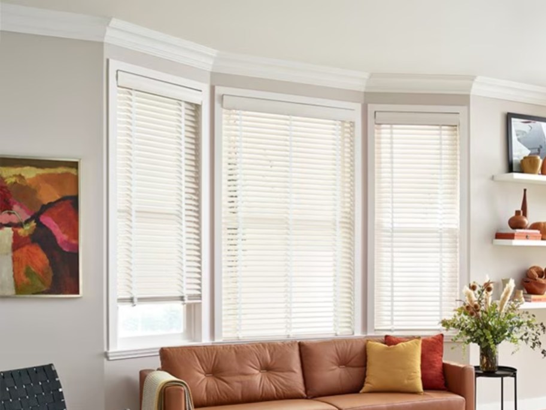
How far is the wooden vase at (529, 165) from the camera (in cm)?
636.3
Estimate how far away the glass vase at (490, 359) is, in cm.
556.2
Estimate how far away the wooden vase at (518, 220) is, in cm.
624.6
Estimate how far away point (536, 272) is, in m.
6.40
